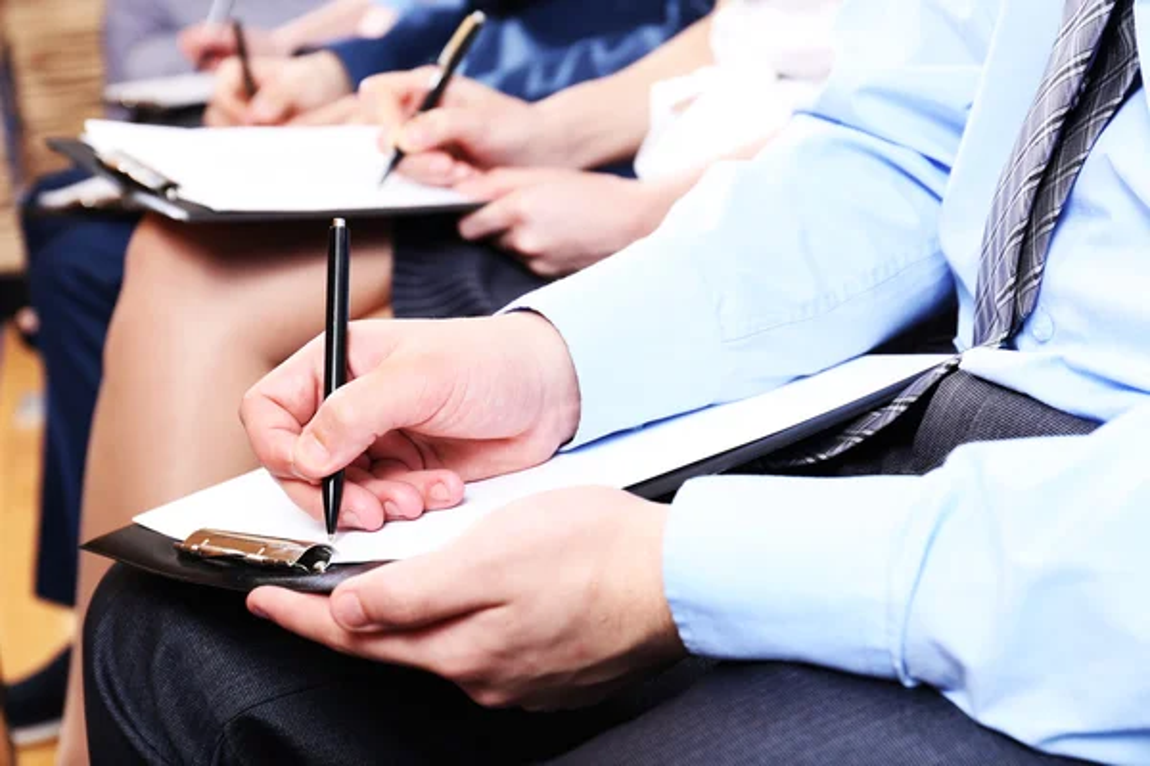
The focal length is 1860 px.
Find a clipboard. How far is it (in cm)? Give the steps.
Pixel: (328, 579)
Edge pixels: (83, 548), (942, 357)
Span in pixels = sqrt((942 - 83)^2 + (548 - 357)^2) = 880 px
Real span: about 34.5 cm
Depth = focal length * real span / span in pixels = 1860 * 34.5 / 880 = 72.9 cm
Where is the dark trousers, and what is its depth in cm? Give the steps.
Pixel: (69, 362)
Edge pixels: (54, 600), (81, 175)
Span in pixels = sqrt((81 - 54)^2 + (600 - 175)^2) = 426 px
Real span: about 31.0 cm
Depth = focal length * real span / span in pixels = 1860 * 31.0 / 426 = 135.4 cm
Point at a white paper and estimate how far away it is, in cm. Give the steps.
Pixel: (562, 472)
Edge pixels: (142, 523), (942, 357)
Span in pixels = sqrt((942 - 142)^2 + (523 - 357)^2) = 817 px
Real span: about 34.5 cm
Depth = focal length * real span / span in pixels = 1860 * 34.5 / 817 = 78.5 cm
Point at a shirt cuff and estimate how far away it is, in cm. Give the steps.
Pixel: (790, 569)
Edge pixels: (664, 560), (899, 585)
Span in pixels = sqrt((899 - 664)^2 + (585 - 560)^2) = 236 px
Real span: about 8.7 cm
Depth = focal length * real span / span in pixels = 1860 * 8.7 / 236 = 68.6 cm
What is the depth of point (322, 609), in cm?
69.1
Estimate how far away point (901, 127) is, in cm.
92.0
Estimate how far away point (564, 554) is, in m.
0.69
